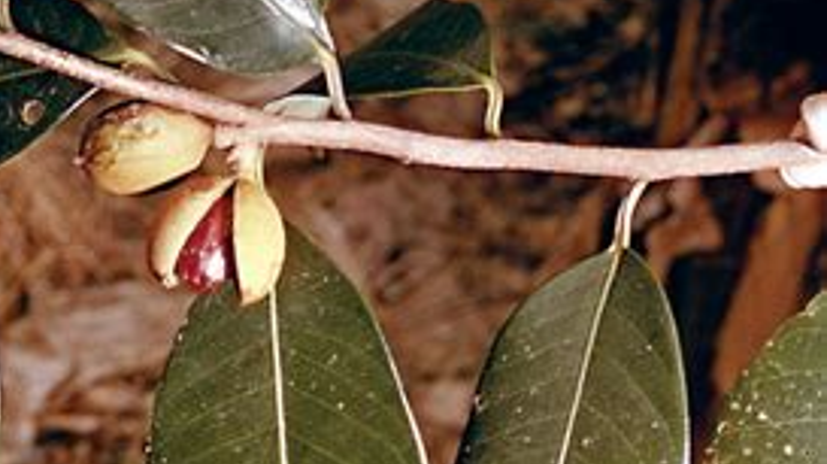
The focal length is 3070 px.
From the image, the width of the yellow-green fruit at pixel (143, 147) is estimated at 2cm.
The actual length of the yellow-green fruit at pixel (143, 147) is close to 3cm.
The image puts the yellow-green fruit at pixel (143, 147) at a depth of 63cm.
